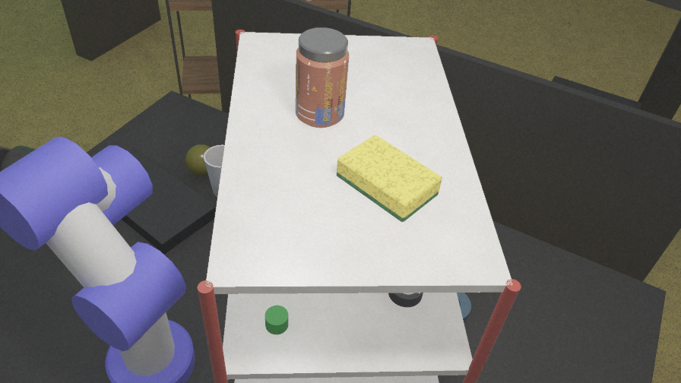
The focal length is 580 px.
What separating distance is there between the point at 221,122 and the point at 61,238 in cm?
68.7

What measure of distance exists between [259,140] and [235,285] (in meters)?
0.228

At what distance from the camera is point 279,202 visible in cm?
67.3

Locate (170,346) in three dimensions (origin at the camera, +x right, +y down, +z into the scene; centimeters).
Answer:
(-25.4, 23.3, 87.0)

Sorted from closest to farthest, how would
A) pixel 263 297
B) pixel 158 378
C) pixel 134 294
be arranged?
pixel 134 294 → pixel 263 297 → pixel 158 378

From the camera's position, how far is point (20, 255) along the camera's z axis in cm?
105.2

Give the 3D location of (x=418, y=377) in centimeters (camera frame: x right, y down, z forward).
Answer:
(12.3, 29.3, 91.8)

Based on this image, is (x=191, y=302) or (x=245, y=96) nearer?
(x=245, y=96)

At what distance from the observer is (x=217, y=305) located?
1.004 m

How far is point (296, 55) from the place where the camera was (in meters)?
0.721

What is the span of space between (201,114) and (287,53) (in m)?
0.537

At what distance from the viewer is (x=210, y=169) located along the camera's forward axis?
3.694 feet

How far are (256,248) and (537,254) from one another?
69.8cm

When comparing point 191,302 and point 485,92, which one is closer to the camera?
point 191,302

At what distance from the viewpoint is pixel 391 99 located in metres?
0.833

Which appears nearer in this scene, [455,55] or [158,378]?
[158,378]

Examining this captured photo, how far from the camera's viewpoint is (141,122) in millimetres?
1343

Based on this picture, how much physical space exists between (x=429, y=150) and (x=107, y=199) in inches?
17.72

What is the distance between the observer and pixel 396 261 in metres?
0.622

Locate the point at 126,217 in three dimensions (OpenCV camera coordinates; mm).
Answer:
(-406, 50, 1103)

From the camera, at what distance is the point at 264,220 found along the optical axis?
65.2 cm

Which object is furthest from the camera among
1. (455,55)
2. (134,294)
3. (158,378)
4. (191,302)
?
(455,55)

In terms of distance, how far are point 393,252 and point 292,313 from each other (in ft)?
0.700
